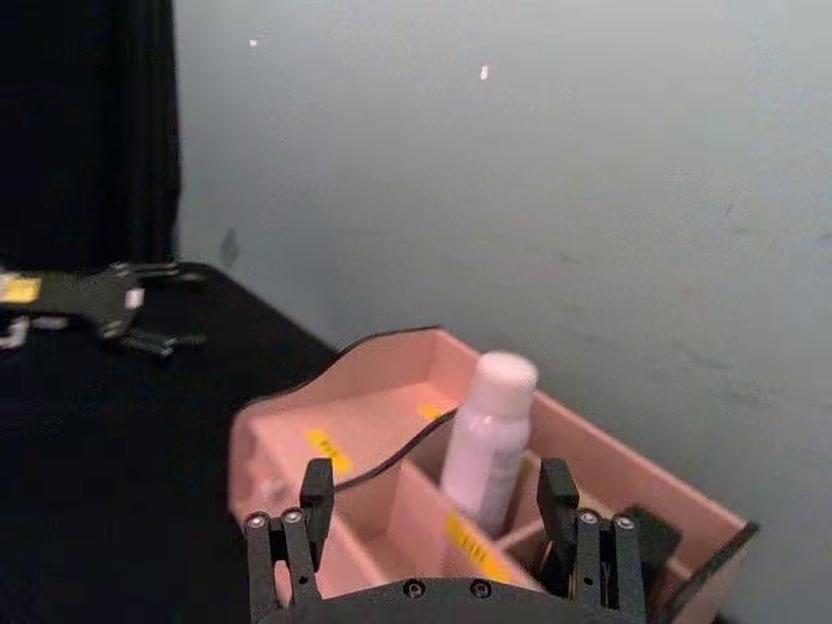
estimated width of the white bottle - 4 centimeters
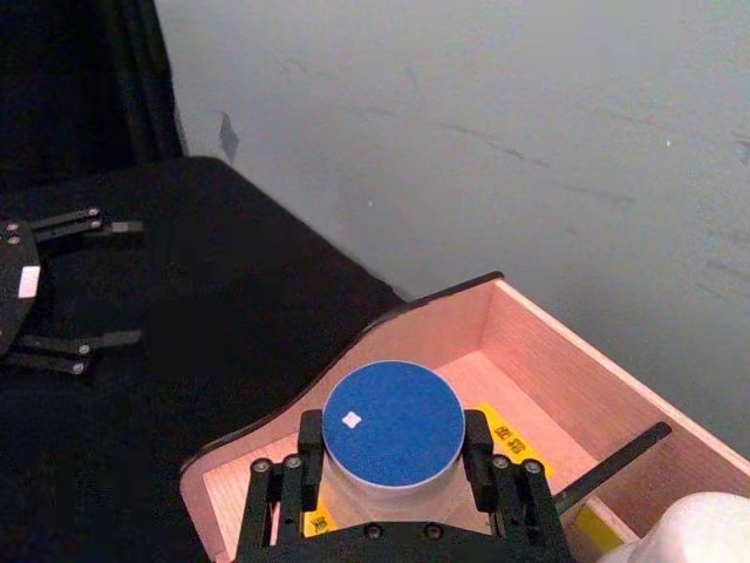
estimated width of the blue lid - 5 centimeters
